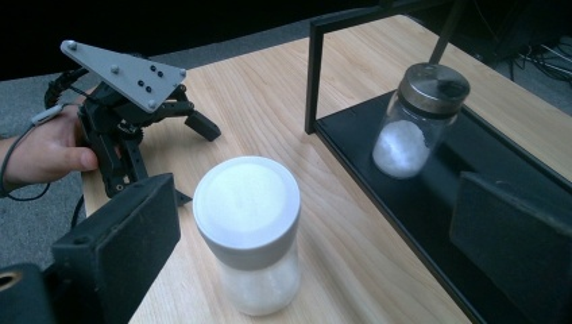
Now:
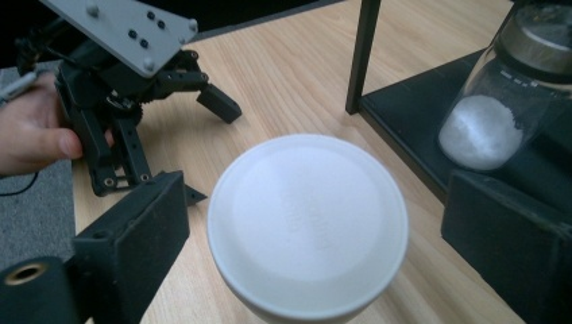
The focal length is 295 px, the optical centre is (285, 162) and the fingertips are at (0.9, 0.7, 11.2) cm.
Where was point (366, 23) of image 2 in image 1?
[313, 63]
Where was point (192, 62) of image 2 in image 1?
[181, 94]
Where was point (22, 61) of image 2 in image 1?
[50, 95]
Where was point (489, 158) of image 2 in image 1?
[404, 169]
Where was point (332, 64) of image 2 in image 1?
[297, 92]
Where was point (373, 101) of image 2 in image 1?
[325, 124]
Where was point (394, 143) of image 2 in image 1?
[340, 157]
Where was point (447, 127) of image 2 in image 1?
[376, 145]
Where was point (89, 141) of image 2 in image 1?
[105, 157]
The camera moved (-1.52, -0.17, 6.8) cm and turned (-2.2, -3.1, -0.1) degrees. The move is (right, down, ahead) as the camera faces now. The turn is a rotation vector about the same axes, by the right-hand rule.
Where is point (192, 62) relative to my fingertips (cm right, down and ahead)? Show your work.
Match in image 1: (181, 94)
Lens distortion: small
Corrected for the turn = (181, 94) rotated by (2.2, 3.1, 0.1) degrees = (198, 83)
Parallax in y = 83 − 62 = 21 px
Pixels from centre = 83 − 162 = -79 px
Depth = (focal length × move down − pixels from centre × move ahead) ÷ parallax = (295 × (-0.17) − (-79) × 6.8) ÷ 21 = (-50.15 − (-537.2)) ÷ 21 = 487.05 ÷ 21 = 23.2 cm
Right of the camera = (x − centre x) × depth ÷ focal length = (192 − 285) × 23.2 ÷ 295 = -7.3 cm
Down from the camera = (y − centre y) × depth ÷ focal length = (62 − 162) × 23.2 ÷ 295 = -7.9 cm
Offset = (right, down, depth) − fingertips = (-7.3, -7.9, 23.2) − (0.9, 0.7, 11.2) = (-8.2, -8.6, 12.0) cm
Between the fingers? no
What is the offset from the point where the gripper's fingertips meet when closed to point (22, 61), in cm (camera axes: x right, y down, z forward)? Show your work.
Match in image 1: (50, 95)
Lens distortion: small
Corrected for the turn = (50, 95) rotated by (2.2, 3.1, 0.1) degrees = (73, 86)
Parallax in x = 73 − 22 = 51 px
Pixels from centre = 73 − 285 = -212 px
Depth = (focal length × move right − pixels from centre × move ahead) ÷ parallax = (295 × (-1.52) − (-212) × 6.8) ÷ 51 = (-448.4 − (-1441.6)) ÷ 51 = 993.2 ÷ 51 = 19.5 cm
Right of the camera ≈ -17.6 cm
Down from the camera ≈ -6.7 cm
Offset = (right, down, depth) − fingertips = (-17.6, -6.7, 19.5) − (0.9, 0.7, 11.2) = (-18.5, -7.4, 8.3) cm
Between the fingers? no
